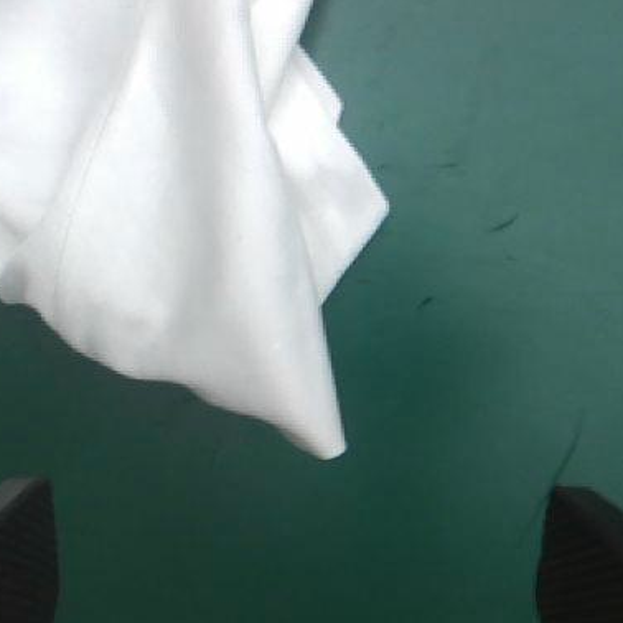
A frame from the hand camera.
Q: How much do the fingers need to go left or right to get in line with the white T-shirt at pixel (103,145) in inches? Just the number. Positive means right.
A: -2
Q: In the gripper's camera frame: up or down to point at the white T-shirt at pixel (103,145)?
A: up
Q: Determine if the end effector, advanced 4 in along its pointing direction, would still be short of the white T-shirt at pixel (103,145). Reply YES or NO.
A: YES
